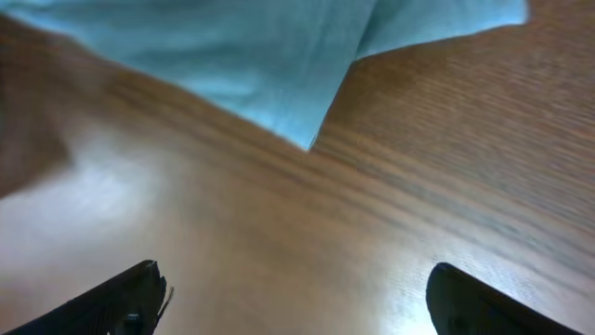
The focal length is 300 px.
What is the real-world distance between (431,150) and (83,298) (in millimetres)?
146

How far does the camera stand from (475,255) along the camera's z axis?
15.6 cm

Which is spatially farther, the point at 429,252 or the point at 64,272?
the point at 64,272

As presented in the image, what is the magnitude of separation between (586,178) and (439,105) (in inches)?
2.83

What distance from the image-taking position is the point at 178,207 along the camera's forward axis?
197 millimetres

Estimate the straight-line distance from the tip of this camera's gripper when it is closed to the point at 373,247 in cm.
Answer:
8.7

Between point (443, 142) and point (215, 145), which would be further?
point (215, 145)

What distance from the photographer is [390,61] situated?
14.4 cm

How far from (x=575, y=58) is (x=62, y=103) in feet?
0.934

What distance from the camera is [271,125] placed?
0.508 ft

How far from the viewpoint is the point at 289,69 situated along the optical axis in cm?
14.5

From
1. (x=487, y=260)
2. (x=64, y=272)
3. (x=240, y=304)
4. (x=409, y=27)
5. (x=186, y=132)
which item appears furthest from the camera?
(x=64, y=272)

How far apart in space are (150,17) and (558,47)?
0.628ft

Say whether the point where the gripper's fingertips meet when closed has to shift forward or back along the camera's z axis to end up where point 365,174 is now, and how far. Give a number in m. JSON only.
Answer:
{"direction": "forward", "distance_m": 0.066}

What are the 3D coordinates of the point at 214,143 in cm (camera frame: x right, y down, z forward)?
(-4.8, -1.4, 17.9)

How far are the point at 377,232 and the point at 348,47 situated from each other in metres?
0.097

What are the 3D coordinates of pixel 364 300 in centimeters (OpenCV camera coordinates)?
(4.2, 8.0, 17.9)

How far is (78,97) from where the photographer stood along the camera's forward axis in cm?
19.7

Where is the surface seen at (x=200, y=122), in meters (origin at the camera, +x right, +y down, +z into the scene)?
(-0.056, -0.026, 0.178)

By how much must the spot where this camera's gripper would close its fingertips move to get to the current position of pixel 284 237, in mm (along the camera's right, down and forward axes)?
(-6, 8, 88)

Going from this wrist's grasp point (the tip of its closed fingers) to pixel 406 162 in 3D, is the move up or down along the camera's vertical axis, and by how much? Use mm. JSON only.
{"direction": "up", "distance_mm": 37}

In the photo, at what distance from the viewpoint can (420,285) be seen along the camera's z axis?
6.61 inches

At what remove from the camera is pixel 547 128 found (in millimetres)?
134

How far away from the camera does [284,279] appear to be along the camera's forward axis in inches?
7.50

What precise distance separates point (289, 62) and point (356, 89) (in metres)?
0.036

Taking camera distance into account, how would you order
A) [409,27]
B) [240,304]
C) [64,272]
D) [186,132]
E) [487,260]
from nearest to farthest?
[409,27], [487,260], [186,132], [240,304], [64,272]

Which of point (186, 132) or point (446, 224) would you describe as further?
point (186, 132)
